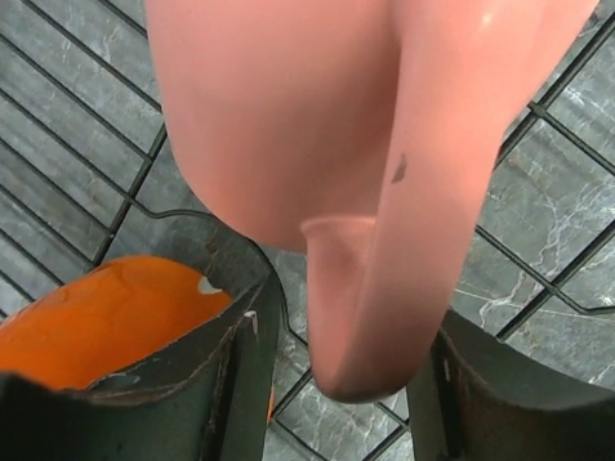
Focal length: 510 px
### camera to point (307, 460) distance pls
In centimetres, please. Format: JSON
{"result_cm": 22.4}

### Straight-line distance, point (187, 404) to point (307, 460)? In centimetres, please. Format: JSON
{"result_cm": 17.8}

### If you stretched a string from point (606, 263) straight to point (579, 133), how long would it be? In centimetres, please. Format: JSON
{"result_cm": 4.3}

